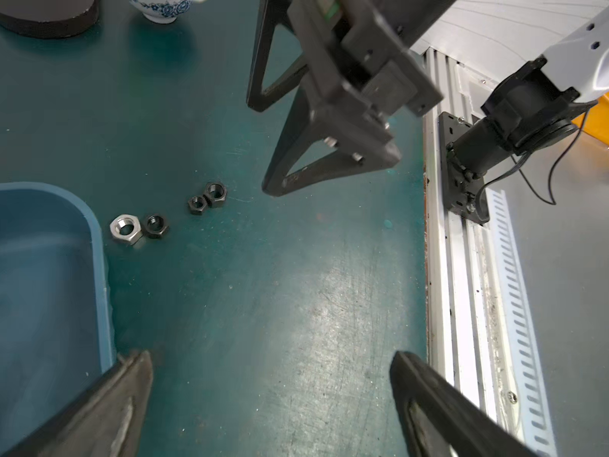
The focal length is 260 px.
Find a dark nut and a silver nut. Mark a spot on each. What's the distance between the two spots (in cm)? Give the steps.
Dark nut: pixel (215, 191), depth ≈ 27.4 cm
Silver nut: pixel (126, 232), depth ≈ 23.4 cm
Gap in the image plane ≈ 8.3 cm
Depth gap = 27.4 − 23.4 = 4.0 cm
Total distance = √(gap in the image plane² + depth gap²) = √(8.3² + 4.0²) = 9.2 cm
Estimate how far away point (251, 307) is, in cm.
23.9
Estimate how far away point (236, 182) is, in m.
0.289
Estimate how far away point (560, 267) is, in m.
0.378
